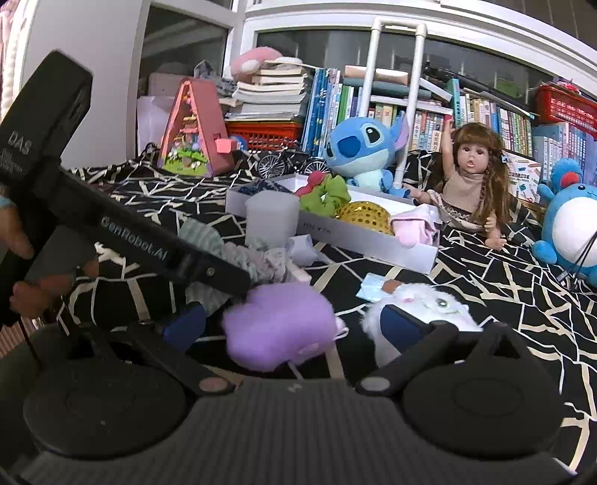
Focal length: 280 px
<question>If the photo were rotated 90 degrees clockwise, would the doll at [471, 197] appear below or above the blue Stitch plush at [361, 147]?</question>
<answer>below</answer>
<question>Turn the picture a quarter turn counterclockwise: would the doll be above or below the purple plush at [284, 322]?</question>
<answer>above</answer>
